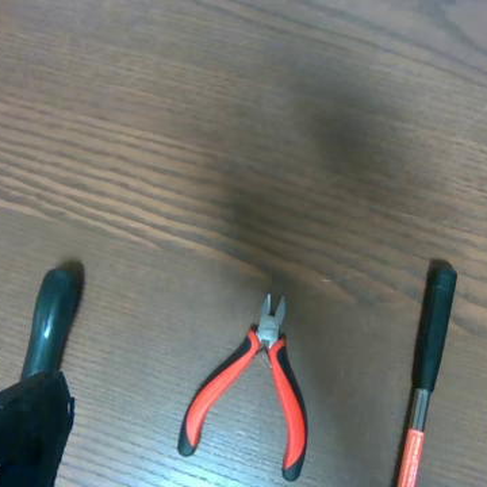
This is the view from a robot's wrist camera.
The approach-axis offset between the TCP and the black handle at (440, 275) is 183 mm.
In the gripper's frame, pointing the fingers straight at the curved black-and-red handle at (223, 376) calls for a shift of 38 mm left and 119 mm down.
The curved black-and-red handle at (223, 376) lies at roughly 269 mm from the camera.
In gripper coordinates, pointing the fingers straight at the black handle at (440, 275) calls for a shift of 103 mm right and 75 mm down.
